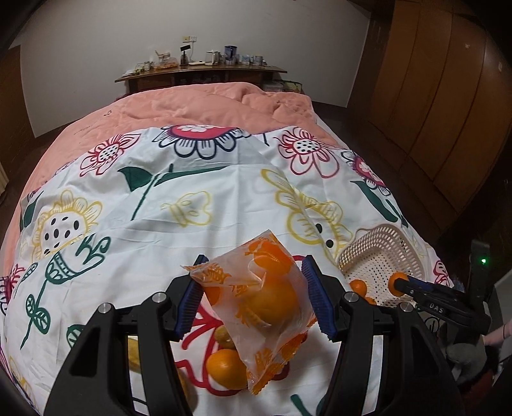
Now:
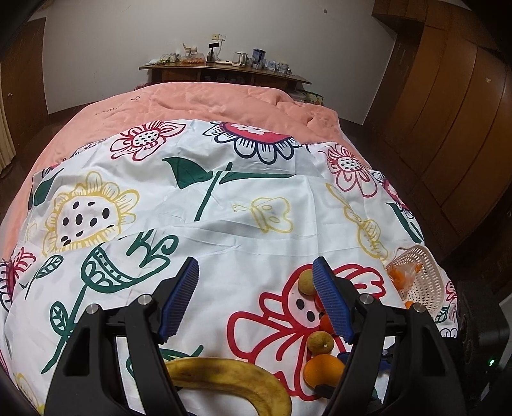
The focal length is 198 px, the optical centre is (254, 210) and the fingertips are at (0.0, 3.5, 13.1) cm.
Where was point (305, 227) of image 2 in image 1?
[225, 217]
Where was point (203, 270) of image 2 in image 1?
[126, 264]
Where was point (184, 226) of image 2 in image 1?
[116, 228]
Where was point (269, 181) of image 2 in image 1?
[199, 176]
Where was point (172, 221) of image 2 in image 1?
[116, 225]
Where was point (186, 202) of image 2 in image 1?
[129, 206]
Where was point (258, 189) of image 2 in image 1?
[188, 186]
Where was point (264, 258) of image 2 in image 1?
[179, 251]
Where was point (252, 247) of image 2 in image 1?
[170, 241]
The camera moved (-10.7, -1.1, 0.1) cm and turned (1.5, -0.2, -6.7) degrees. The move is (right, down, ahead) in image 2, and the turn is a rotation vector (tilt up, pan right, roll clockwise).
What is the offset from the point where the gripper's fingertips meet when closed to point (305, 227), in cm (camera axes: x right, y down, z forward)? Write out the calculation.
In image 1: (225, 217)
Lens distortion: small
Without the rotation = (225, 217) rotated by (-1.5, 0.2, 6.7) degrees = (225, 219)
Shift in x = 225 − 305 = -80 px
Pixels from centre = 225 − 254 = -29 px
Depth = (focal length × move right − pixels from centre × move ahead) ÷ shift = (198 × (-10.7) − (-29) × 0.1) ÷ (-80) = (-2118.6 − (-2.9)) ÷ (-80) = -2115.7 ÷ (-80) = 26.4 cm
Right of the camera ≈ 7.1 cm
Down from the camera ≈ 2.3 cm
Offset = (right, down, depth) − fingertips = (7.1, 2.3, 26.4) − (0.0, 3.5, 13.1) = (7.1, -1.2, 13.3) cm
Is that point where the fingertips would close? no
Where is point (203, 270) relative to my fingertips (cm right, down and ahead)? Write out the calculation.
In image 1: (126, 264)
Lens distortion: too large to triangulate
Depth by eye ≈ 19.4 cm
Right of the camera ≈ -5.3 cm
Down from the camera ≈ 6.3 cm
Offset = (right, down, depth) − fingertips = (-5.3, 6.3, 19.4) − (0.0, 3.5, 13.1) = (-5.3, 2.8, 6.3) cm
Is that point where the fingertips would close? no
